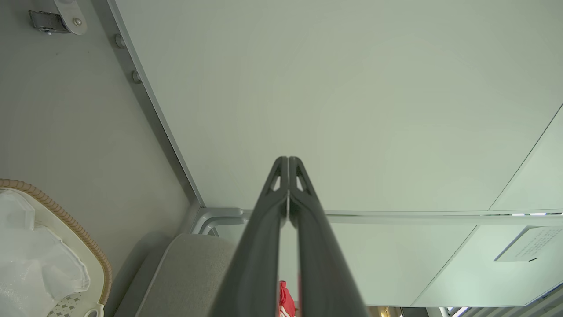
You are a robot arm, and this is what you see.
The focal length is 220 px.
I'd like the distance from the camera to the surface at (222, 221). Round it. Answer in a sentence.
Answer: The estimated depth of the surface at (222, 221) from the camera is 36 inches.
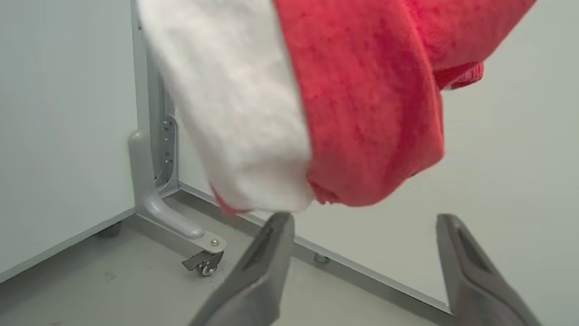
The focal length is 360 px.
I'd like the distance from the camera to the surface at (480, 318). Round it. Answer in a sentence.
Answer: The estimated depth of the surface at (480, 318) from the camera is 3 inches.
